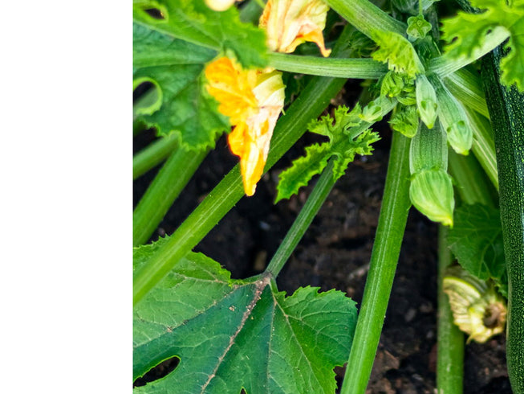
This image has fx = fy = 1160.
[INFO] nearer of the large green leaf near (x=240, y=356) and the green leaf near (x=521, y=18): The green leaf
[INFO] nearer of the thick green stalk near (x=448, y=368) and the green stem near (x=234, y=185): The green stem
[INFO] nearer of pixel (x=365, y=169) and the wilting flower near (x=247, y=112): The wilting flower near (x=247, y=112)
